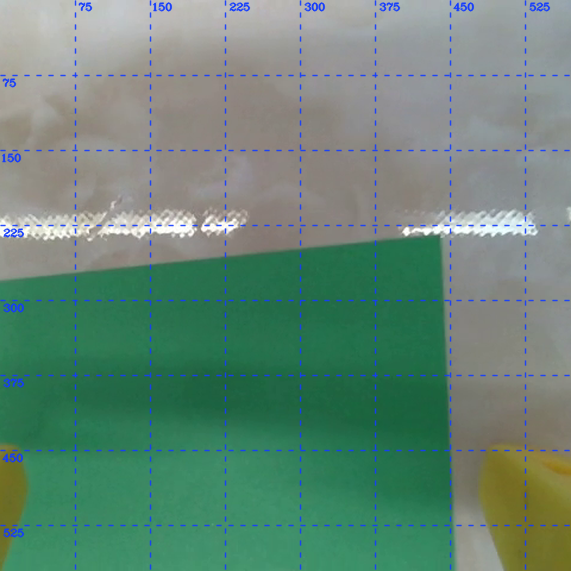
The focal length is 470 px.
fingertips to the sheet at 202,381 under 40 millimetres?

yes

